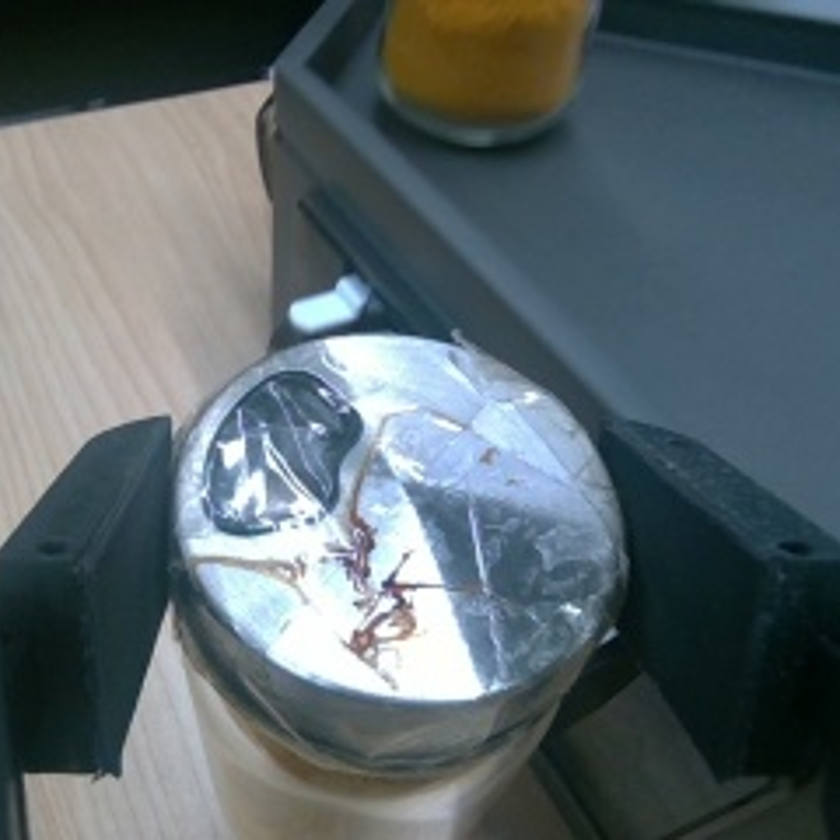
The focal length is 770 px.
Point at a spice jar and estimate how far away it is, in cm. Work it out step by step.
Pixel: (404, 565)
Endpoints: (176, 588), (621, 588)
Size in the image = 621 - 176 = 445 px
Physical size ≈ 4.8 cm
Depth = focal length · physical size / size in the image = 770 · 4.8 / 445 = 8.3 cm
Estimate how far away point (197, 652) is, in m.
0.085
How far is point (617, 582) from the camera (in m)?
0.083
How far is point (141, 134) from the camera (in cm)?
55.3
